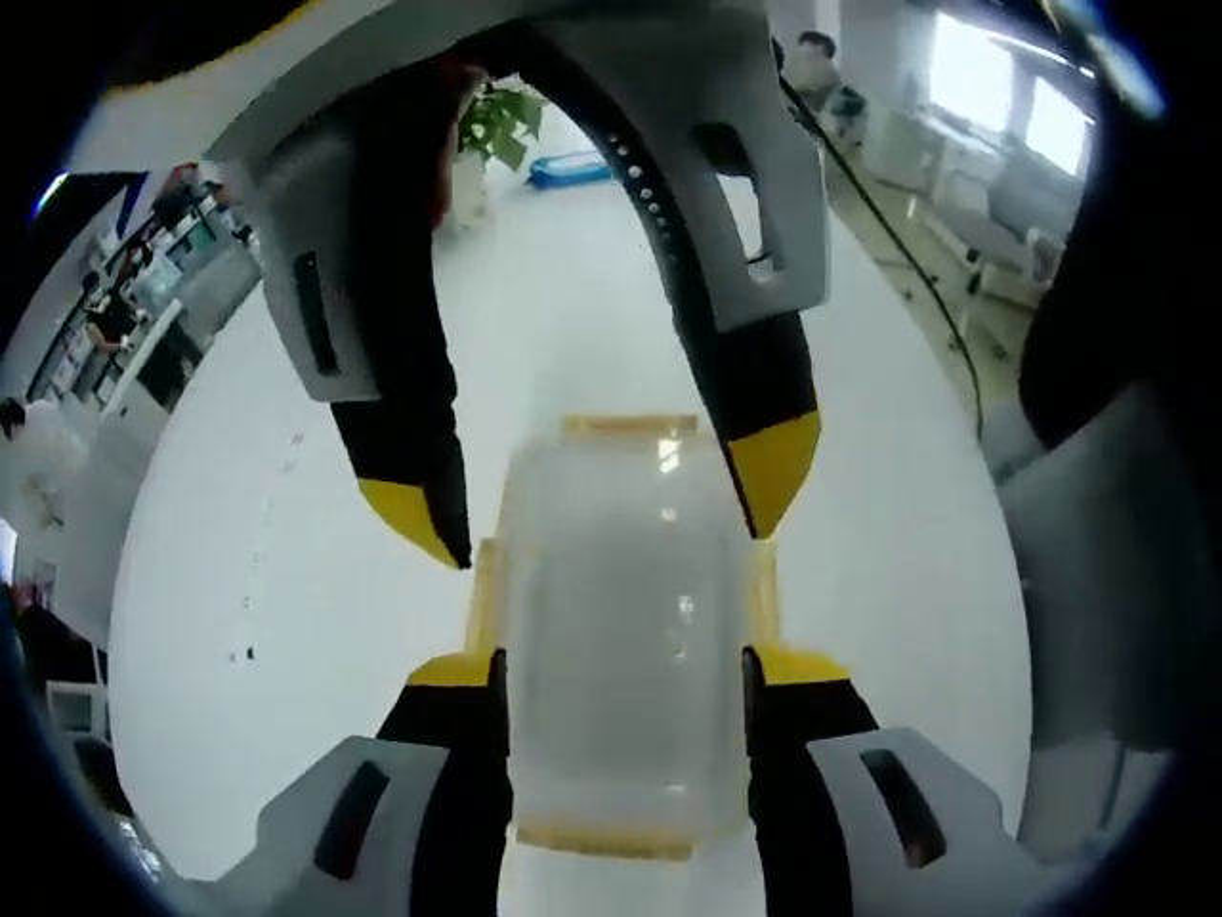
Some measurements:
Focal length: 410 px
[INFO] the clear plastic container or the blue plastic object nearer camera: The clear plastic container.
